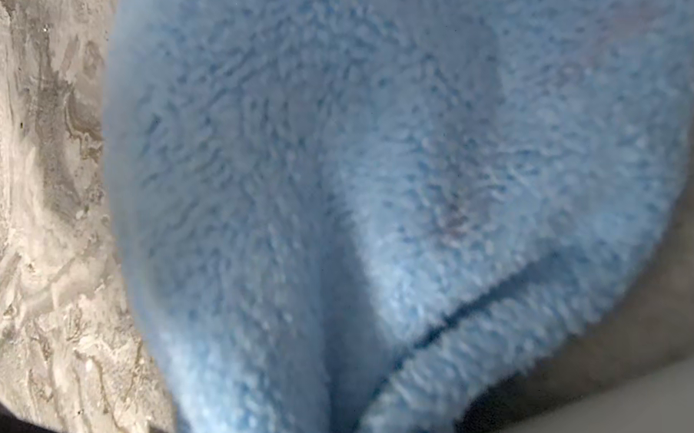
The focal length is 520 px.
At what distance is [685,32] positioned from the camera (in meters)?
0.09

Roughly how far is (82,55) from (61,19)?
0.04 meters

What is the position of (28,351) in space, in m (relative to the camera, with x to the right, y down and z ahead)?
(-0.167, 0.066, 0.258)

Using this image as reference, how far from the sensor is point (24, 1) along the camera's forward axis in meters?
0.31

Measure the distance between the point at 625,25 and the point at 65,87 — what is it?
0.841 ft

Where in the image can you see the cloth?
[379,101]

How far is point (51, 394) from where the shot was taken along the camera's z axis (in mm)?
237

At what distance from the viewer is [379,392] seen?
0.10 metres

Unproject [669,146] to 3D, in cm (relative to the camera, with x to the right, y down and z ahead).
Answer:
(5.3, -1.1, 9.1)

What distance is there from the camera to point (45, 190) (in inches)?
10.25

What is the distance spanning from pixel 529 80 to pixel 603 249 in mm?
31

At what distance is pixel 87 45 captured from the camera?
0.798 ft

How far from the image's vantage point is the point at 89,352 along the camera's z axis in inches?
8.58

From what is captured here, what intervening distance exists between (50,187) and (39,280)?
4.6 centimetres

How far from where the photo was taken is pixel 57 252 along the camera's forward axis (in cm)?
24.6
